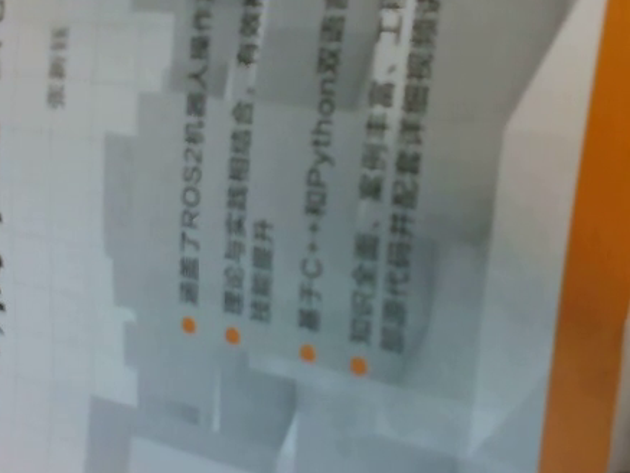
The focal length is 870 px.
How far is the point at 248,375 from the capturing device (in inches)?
4.73

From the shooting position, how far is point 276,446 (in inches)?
4.70

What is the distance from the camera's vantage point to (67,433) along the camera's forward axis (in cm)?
13.5

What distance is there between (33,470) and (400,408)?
0.211 ft

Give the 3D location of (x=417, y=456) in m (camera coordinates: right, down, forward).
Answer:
(0.013, 0.028, 0.110)

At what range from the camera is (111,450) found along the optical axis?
0.132 m

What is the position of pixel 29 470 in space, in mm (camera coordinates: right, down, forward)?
(-46, 38, 139)

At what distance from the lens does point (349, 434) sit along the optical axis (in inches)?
4.50

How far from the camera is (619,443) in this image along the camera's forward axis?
0.120 m

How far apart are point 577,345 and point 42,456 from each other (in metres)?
0.085

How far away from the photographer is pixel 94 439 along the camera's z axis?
0.436 ft

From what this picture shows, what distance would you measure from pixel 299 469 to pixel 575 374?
0.040 metres

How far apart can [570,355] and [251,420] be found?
0.147 feet

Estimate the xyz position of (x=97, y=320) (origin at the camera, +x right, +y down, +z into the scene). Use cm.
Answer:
(-3.2, 1.3, 13.0)

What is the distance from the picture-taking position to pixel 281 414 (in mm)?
118

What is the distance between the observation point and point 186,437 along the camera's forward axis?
0.126 metres
